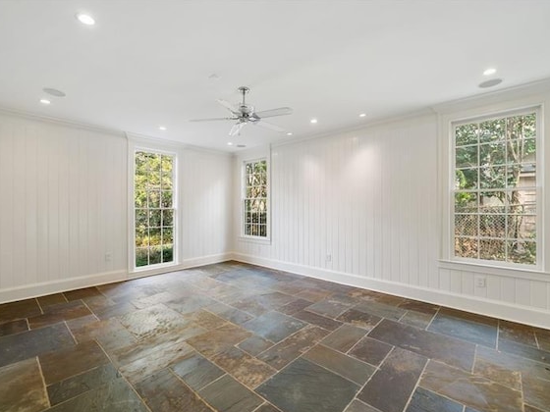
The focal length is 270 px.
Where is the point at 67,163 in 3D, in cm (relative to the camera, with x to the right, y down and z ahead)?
(-324, -67, 429)

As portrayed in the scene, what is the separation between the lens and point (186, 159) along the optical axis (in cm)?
576

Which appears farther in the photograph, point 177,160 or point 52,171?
point 177,160

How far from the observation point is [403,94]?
10.6 feet

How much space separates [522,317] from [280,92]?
3.76m

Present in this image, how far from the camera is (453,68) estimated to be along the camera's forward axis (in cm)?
261

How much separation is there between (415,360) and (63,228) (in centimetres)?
498

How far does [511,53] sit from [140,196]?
18.4 feet

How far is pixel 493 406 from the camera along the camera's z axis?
1.79 metres

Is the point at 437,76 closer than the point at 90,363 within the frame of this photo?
No

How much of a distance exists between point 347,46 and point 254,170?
4.22 m

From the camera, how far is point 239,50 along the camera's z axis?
2.32 metres

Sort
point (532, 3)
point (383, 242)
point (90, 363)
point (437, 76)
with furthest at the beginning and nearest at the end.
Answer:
point (383, 242)
point (437, 76)
point (90, 363)
point (532, 3)

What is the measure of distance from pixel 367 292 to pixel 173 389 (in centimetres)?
305

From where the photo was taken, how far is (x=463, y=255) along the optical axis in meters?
3.54

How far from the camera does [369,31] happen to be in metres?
2.08

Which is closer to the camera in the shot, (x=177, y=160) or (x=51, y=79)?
(x=51, y=79)

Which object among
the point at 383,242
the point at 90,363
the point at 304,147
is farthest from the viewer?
the point at 304,147

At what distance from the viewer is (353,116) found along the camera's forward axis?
4.01 metres

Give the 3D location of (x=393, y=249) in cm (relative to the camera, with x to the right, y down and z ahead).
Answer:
(177, 65, 403)

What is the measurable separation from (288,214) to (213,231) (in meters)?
1.89

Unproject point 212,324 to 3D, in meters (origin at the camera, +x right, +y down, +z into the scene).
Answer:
(-0.70, 1.33, 3.06)

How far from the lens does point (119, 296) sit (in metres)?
3.98
